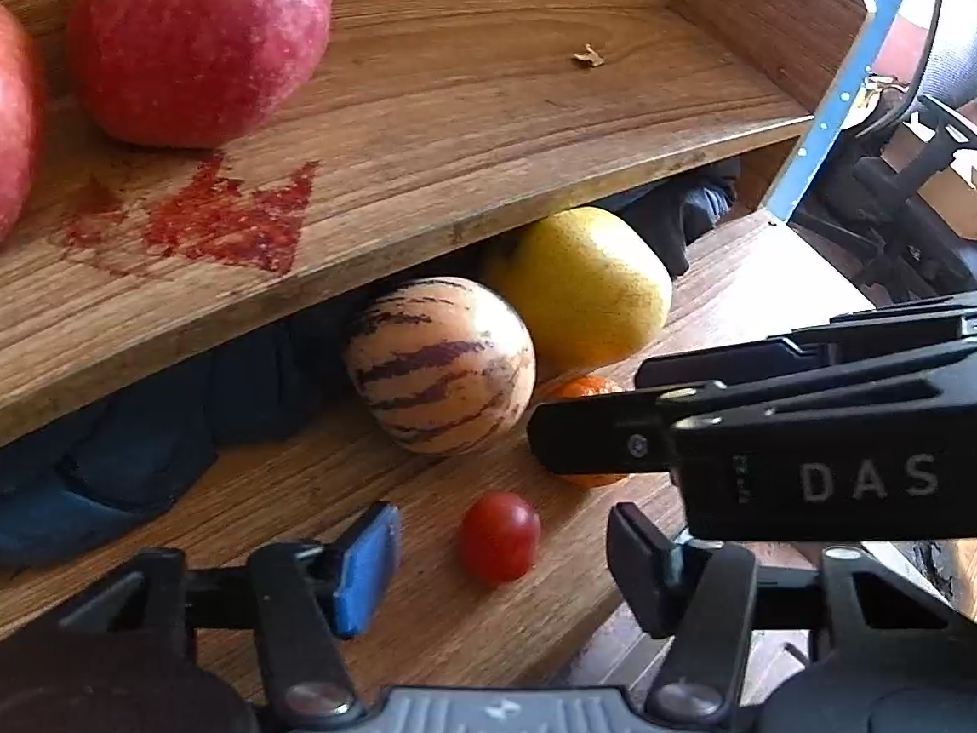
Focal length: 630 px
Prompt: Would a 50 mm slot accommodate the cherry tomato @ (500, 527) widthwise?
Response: yes

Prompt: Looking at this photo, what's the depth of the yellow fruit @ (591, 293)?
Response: Approximately 18.5 cm.

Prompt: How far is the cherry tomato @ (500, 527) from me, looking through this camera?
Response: I'd say 16.0 cm.

